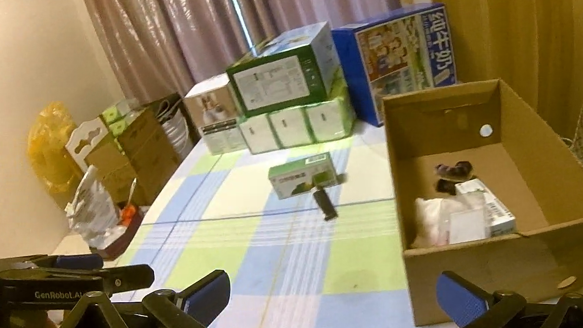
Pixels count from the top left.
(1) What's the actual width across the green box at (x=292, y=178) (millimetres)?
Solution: 61mm.
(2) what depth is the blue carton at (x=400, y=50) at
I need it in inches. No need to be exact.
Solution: 25in.
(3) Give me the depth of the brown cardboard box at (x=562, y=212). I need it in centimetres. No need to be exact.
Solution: 33cm.
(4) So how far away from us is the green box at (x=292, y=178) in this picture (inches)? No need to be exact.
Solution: 22in.
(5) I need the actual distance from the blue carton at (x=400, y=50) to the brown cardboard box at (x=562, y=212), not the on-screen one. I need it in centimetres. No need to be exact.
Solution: 48cm.
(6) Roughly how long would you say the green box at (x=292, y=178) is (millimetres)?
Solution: 119mm.
